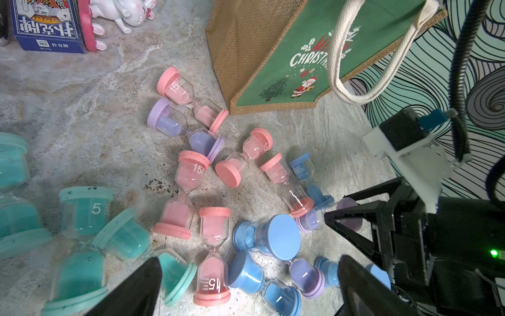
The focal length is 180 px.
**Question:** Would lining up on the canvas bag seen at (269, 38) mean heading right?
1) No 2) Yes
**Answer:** 2)

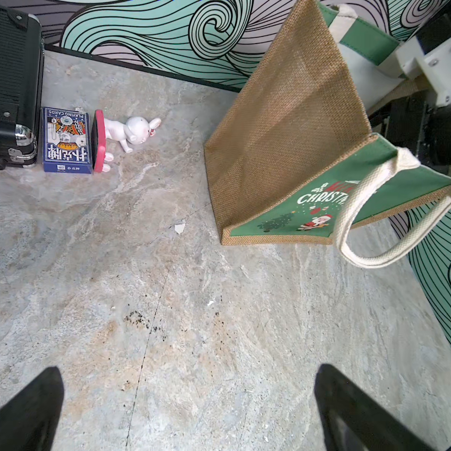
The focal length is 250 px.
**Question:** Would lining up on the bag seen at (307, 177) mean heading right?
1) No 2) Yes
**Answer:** 2)

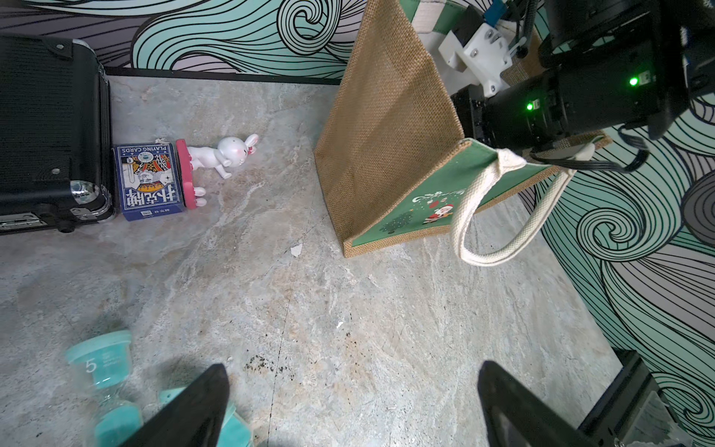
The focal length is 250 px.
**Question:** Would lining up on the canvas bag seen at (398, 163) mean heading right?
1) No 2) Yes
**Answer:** 2)

